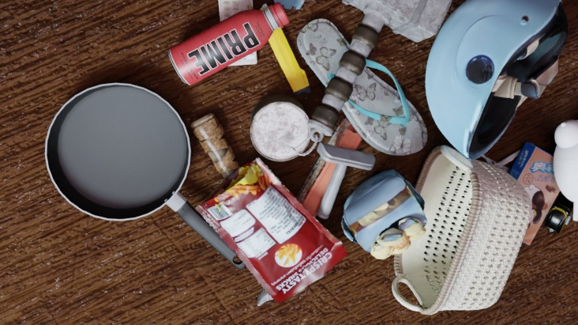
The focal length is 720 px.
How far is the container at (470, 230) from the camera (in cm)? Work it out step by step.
Opposite edges: (482, 161), (426, 315)
Real size across the line of sight: about 25.2 cm
Size in pixels = sqrt((482 - 426)^2 + (315 - 161)^2) = 164 px
Distance from the camera = focal length * real size / size in pixels = 720 * 25.2 / 164 = 110.6 cm
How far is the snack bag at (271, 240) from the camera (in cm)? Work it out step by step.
Opposite edges: (227, 182), (318, 280)
Real size across the line of sight: about 19.9 cm
Size in pixels = sqrt((318 - 227)^2 + (280 - 182)^2) = 134 px
Distance from the camera = focal length * real size / size in pixels = 720 * 19.9 / 134 = 106.9 cm
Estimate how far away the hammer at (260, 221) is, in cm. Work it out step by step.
Opposite edges: (192, 122), (331, 267)
Real size across the line of sight: about 31.1 cm
Size in pixels = sqrt((331 - 192)^2 + (267 - 122)^2) = 201 px
Distance from the camera = focal length * real size / size in pixels = 720 * 31.1 / 201 = 111.4 cm
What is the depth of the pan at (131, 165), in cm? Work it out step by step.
Opposite edges: (59, 110), (243, 267)
Real size across the line of sight: about 36.2 cm
Size in pixels = sqrt((243 - 59)^2 + (267 - 110)^2) = 242 px
Distance from the camera = focal length * real size / size in pixels = 720 * 36.2 / 242 = 107.7 cm
